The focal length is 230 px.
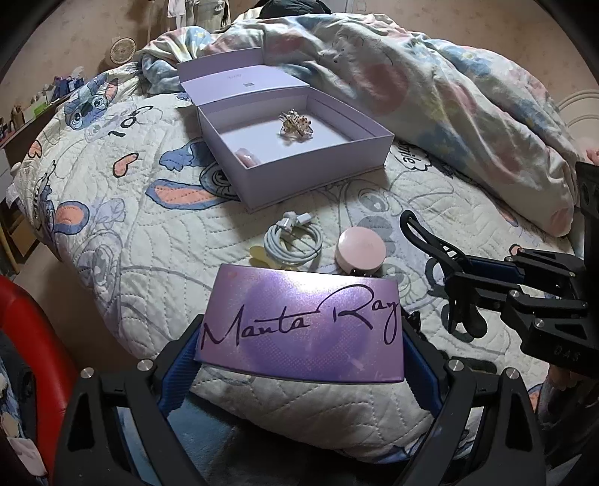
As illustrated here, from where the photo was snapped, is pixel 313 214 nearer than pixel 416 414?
No

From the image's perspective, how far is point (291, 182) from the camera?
0.25 metres

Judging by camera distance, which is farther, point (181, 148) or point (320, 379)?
point (181, 148)

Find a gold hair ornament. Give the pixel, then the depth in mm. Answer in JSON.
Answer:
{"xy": [296, 125], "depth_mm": 322}

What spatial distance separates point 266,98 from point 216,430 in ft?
1.57

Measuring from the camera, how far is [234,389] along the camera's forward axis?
0.15 metres

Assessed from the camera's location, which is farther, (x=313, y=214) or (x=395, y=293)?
(x=313, y=214)

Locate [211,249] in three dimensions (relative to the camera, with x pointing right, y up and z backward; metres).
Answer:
(-0.086, 0.004, -0.216)

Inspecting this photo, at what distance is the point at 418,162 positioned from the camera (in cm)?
36.5

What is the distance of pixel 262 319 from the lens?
0.09 m

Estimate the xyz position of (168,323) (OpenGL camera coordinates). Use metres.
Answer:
(-0.108, -0.059, -0.163)

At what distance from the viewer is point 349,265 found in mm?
209

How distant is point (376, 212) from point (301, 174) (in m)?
0.10

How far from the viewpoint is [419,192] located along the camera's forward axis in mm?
306

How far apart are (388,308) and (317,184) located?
21.1 cm

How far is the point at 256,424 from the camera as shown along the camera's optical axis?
0.15 metres

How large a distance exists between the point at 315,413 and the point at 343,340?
9.7 centimetres

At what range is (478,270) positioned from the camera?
0.425 ft
